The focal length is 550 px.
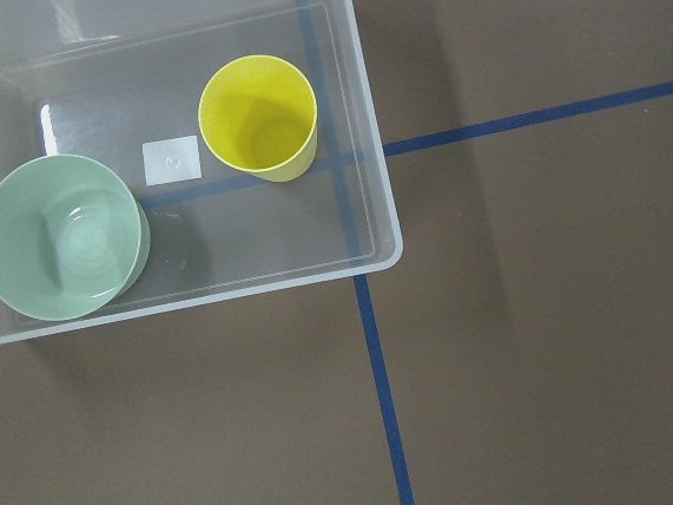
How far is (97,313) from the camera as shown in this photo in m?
0.426

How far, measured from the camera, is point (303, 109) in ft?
1.324

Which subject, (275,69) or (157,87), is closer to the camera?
(275,69)

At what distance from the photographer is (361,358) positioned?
0.413 metres

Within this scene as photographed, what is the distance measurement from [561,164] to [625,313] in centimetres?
12.0

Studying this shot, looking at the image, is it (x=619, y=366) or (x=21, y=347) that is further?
(x=21, y=347)

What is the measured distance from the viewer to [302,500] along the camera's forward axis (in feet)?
1.336

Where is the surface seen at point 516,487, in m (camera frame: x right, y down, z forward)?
(0.131, 0.171, 0.396)

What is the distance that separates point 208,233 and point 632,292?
1.064 ft

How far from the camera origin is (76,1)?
1.301ft

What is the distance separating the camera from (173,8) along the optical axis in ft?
1.396

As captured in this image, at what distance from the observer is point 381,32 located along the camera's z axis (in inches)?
17.09

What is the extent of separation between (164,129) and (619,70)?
1.181 ft

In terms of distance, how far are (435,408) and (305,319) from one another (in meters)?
0.117

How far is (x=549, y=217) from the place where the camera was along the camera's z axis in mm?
411

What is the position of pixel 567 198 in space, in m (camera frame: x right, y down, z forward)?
(0.175, -0.041, 0.411)

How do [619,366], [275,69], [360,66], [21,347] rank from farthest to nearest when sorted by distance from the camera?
[21,347]
[619,366]
[275,69]
[360,66]

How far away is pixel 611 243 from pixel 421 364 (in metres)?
0.169

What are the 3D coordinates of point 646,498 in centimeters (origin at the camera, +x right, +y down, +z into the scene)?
(22.3, 17.7, 38.9)

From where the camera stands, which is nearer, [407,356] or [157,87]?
[407,356]

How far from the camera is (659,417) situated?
393mm

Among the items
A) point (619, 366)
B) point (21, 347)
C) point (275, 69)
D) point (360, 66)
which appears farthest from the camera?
point (21, 347)

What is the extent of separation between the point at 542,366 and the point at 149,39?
401 mm
